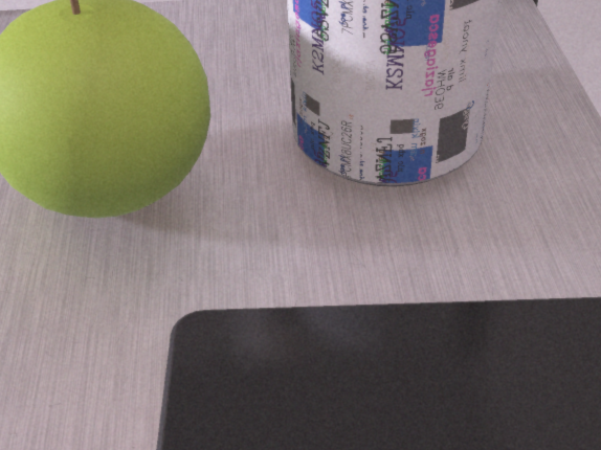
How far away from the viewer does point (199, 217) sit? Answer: Roughly 31.8 cm.
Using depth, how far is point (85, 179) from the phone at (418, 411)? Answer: Roughly 12.3 cm.
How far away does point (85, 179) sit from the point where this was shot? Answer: Roughly 28.0 cm.
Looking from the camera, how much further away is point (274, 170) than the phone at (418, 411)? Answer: Roughly 9.3 cm.
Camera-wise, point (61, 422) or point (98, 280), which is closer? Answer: Point (61, 422).
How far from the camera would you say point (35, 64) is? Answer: Roughly 27.3 cm.
